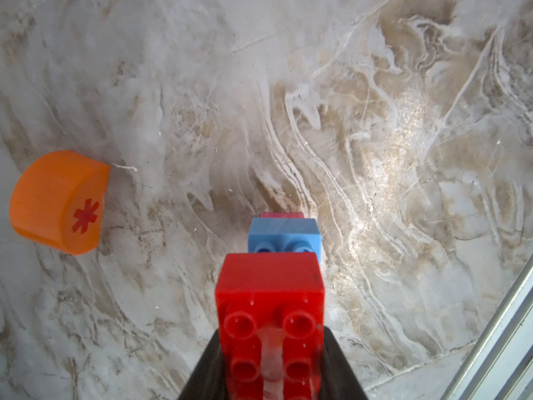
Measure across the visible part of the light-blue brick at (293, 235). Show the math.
Physical span ≈ 3.1 cm
Opposite edges: (249, 229), (321, 239)
Apparent span = √((321 − 249)² + (239 − 229)²) = 73 px
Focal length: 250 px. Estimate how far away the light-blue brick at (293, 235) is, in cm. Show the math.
Distance from the camera = focal length × physical span / apparent span = 250 × 3.1 / 73 = 10.6 cm
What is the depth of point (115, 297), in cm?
20.5
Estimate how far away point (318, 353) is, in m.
0.07
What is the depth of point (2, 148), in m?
0.18
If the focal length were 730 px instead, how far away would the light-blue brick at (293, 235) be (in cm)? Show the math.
Distance from the camera = focal length × physical span / apparent span = 730 × 3.1 / 73 = 31.0 cm
